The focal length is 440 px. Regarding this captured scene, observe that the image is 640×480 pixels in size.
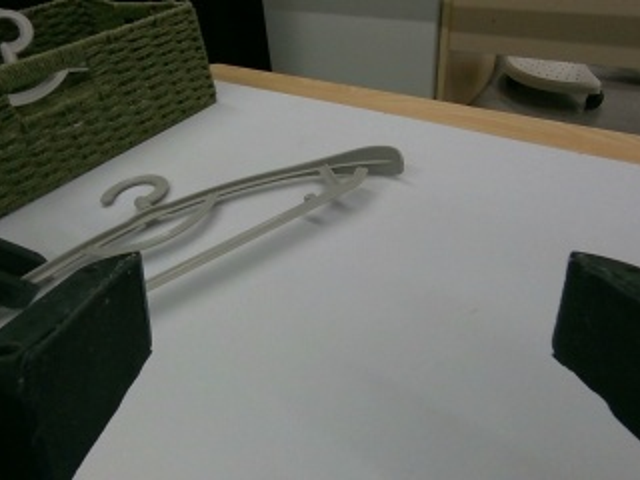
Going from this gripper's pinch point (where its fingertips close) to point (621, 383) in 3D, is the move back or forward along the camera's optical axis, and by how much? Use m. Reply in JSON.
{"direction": "back", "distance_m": 0.034}

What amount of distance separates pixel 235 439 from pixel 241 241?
0.15 meters

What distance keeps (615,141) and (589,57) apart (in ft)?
3.30

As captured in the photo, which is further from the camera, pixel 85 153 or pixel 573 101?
pixel 573 101

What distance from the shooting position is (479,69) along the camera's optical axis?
5.654 ft

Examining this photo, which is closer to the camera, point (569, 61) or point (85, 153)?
point (85, 153)

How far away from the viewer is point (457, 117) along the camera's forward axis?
0.48 metres

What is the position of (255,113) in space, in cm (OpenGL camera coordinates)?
(-7.9, 15.5, -52.8)

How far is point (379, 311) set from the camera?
11.03 inches

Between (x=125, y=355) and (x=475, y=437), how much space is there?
0.19m

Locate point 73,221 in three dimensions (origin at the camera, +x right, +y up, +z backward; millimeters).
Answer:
(-227, 18, -393)

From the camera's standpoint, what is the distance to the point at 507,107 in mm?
1730

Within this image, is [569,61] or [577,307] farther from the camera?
[569,61]

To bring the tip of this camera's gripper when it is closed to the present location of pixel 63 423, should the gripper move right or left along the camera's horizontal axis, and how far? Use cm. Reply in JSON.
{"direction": "left", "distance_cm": 4.5}

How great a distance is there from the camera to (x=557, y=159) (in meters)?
0.39

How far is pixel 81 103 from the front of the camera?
433mm

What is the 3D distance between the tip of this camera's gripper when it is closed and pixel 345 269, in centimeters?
19.9

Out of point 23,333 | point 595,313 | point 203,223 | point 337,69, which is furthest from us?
point 337,69

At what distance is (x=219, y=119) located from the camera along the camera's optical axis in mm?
526

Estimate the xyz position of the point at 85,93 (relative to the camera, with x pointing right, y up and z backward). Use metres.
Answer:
(-0.239, 0.149, -0.434)

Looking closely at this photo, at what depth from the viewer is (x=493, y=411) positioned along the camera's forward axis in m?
0.22

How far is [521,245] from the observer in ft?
1.02

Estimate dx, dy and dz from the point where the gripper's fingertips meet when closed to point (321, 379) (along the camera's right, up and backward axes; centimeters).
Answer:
(-0.6, -7.3, -13.5)

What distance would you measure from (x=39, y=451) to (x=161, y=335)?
0.23m

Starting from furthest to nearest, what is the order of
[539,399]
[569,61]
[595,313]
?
[569,61], [539,399], [595,313]

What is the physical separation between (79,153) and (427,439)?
427 millimetres

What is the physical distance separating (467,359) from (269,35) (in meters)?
1.74
